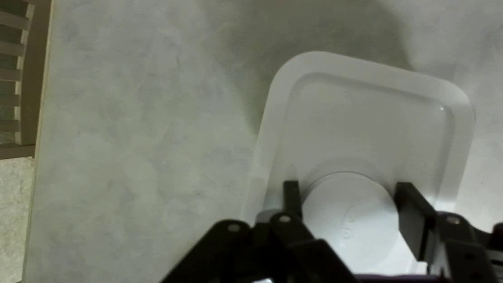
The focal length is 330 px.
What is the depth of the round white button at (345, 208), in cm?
16.7
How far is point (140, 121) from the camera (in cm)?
43.3
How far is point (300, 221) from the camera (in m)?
0.123
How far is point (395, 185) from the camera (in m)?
0.169
